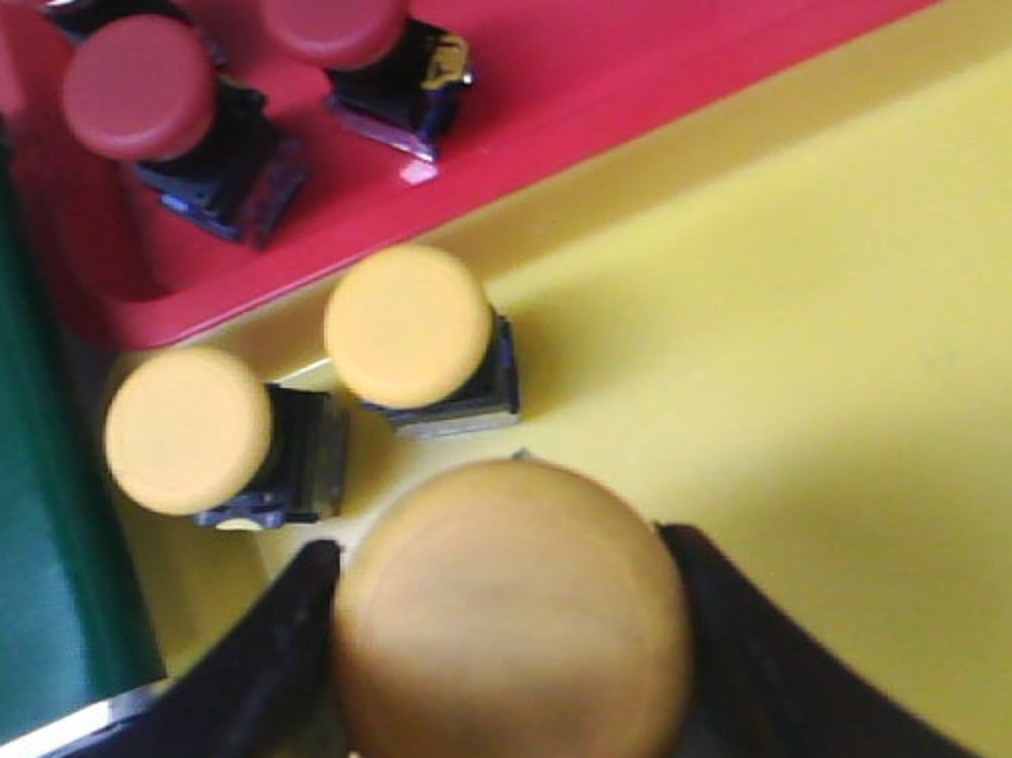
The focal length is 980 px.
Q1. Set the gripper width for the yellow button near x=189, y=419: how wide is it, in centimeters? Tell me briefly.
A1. The yellow button near x=189, y=419 measures 3.8 cm across.

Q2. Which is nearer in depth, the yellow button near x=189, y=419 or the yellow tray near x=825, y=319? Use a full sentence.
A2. Of the yellow tray near x=825, y=319 and the yellow button near x=189, y=419, the one nearer the lens is the yellow button.

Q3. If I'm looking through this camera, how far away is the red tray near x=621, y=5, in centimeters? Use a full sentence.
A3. The range from the camera to the red tray near x=621, y=5 is 31.3 cm.

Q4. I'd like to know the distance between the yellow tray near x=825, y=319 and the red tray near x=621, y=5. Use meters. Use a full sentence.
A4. The direct distance between the yellow tray near x=825, y=319 and the red tray near x=621, y=5 works out to 0.118 m.

